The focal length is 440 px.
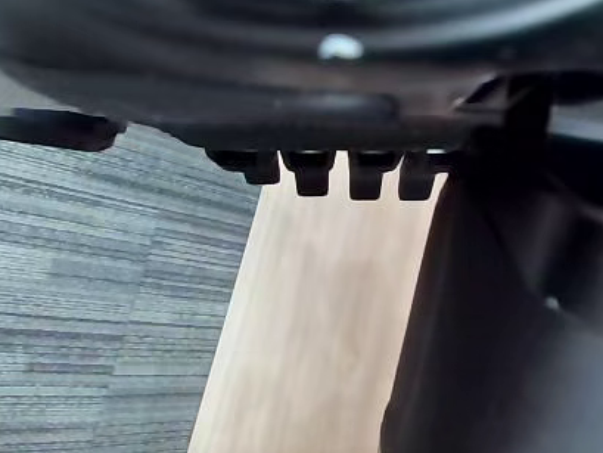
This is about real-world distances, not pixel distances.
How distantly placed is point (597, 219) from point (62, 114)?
132mm

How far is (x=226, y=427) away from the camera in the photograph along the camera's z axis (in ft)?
1.93

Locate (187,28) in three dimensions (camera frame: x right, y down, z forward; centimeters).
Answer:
(-1.2, -2.2, 5.0)

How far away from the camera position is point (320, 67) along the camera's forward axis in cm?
5.2

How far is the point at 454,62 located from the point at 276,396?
60.5cm

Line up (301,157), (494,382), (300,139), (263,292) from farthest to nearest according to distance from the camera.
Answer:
(263,292), (301,157), (300,139), (494,382)

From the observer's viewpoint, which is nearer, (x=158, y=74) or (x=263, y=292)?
(x=158, y=74)

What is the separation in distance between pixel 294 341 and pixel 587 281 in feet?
1.91

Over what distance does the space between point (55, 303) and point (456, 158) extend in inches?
21.58

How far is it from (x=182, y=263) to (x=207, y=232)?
49 mm

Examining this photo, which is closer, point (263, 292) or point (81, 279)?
point (81, 279)

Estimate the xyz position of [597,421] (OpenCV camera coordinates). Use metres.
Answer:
(0.030, 0.020, 0.042)

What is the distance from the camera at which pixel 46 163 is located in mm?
495

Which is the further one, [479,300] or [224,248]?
[224,248]

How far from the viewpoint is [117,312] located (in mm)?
552

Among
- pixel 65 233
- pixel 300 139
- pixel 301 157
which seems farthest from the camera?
pixel 65 233

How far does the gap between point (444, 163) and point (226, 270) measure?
1.702 feet

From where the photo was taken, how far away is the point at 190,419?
2.020 ft

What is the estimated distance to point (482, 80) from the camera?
5.3 centimetres

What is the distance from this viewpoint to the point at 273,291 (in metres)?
0.59

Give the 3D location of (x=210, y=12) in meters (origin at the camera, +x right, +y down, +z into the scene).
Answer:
(-0.010, -0.023, 0.049)

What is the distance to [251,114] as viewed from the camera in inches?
2.50

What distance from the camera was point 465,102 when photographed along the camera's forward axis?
0.06m
